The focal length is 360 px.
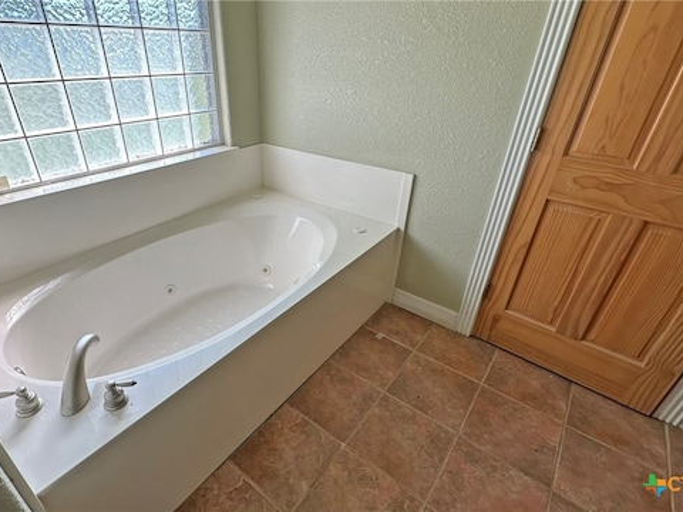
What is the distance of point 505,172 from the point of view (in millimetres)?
1584

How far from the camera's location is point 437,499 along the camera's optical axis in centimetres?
126

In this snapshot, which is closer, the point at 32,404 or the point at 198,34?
the point at 32,404

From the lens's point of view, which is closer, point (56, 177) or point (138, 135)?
point (56, 177)

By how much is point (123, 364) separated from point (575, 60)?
210 centimetres

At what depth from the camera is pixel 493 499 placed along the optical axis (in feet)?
4.20

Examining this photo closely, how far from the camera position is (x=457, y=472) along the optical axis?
1345 mm

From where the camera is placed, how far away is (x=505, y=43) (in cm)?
142

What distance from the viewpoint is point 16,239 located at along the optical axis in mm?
1272

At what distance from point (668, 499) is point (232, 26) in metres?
2.68

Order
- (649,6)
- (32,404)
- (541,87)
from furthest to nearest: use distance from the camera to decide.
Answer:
(541,87) > (649,6) > (32,404)

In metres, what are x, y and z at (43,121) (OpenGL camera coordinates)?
(-1.21, 0.54, -1.33)

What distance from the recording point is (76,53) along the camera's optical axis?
1347 mm

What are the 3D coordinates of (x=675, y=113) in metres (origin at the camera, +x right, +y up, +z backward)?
(1.02, 0.44, -1.26)

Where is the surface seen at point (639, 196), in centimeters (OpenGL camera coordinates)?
(103, 21, -140)

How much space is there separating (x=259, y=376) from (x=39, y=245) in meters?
1.06

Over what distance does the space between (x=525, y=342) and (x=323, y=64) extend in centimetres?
169

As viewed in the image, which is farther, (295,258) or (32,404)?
(295,258)

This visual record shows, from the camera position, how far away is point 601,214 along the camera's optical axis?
149 cm

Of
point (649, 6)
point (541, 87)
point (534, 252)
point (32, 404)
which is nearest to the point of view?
point (32, 404)

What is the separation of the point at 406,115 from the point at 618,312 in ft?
3.92

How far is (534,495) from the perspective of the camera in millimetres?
1310

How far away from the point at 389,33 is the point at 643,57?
889mm
